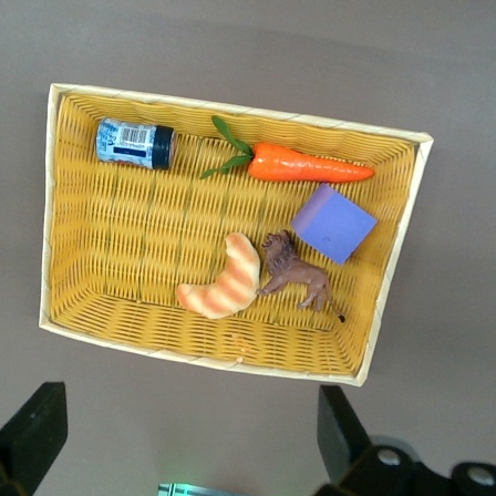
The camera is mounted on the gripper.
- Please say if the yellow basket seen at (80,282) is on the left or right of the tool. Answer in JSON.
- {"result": "left"}
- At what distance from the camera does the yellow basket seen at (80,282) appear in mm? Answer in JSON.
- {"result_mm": 541}
